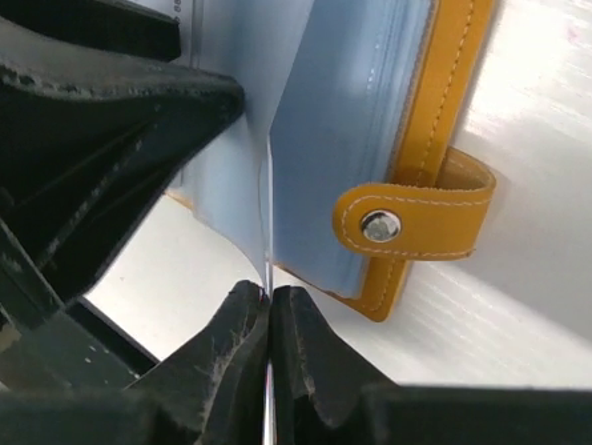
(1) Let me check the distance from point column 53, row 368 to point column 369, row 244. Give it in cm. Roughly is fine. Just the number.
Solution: 29
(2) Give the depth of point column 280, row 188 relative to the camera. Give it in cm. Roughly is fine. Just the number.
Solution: 18
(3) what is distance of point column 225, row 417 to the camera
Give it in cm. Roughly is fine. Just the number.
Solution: 7
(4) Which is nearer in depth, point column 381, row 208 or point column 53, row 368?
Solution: point column 381, row 208
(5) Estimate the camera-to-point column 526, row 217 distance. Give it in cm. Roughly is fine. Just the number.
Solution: 15
